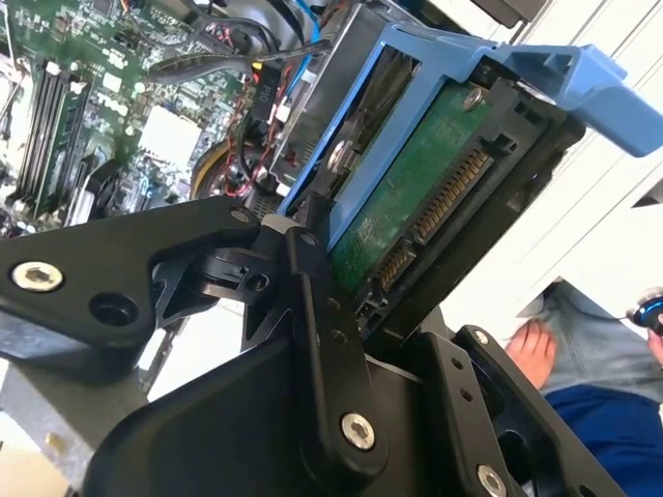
Operator: How far back from the lens is the disk at 414,207? Report lengths in cm. No need to be exact. Not visible? Then just say "None".
Robot: Around 10 centimetres.
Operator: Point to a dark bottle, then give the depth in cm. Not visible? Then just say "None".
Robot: None
